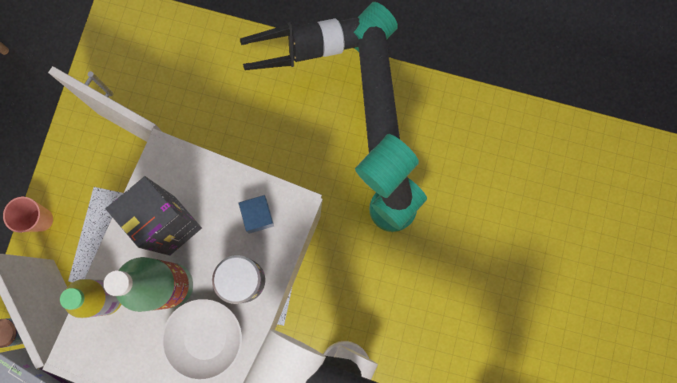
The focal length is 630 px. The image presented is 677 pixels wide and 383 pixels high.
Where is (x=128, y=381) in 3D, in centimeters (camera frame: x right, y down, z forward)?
(-34.6, 31.3, 104.2)

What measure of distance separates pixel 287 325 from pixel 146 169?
1.499ft

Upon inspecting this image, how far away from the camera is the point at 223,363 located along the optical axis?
103.5cm

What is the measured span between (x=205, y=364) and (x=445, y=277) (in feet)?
1.835

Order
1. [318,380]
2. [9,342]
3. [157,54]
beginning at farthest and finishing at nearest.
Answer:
[157,54] → [9,342] → [318,380]

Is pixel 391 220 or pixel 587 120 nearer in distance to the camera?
pixel 391 220

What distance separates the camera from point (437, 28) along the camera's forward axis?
2204mm

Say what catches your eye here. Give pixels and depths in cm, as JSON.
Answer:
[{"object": "bottle", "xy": [89, 299], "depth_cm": 93.2}, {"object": "box", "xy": [153, 218], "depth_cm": 88.5}, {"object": "cup", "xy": [26, 215], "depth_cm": 132.8}]

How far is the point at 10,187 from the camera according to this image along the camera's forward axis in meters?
2.058

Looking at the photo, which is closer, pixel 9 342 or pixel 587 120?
pixel 9 342

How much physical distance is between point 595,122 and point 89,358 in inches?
45.25

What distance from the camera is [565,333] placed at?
135.5cm

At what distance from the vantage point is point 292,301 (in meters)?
1.341

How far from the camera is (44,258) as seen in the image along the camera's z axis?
128.4 centimetres

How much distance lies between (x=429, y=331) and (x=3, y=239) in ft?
4.750

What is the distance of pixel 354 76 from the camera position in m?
1.424

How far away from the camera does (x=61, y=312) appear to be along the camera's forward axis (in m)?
1.228

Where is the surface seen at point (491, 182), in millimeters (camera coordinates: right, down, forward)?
(338, -20, 1399)
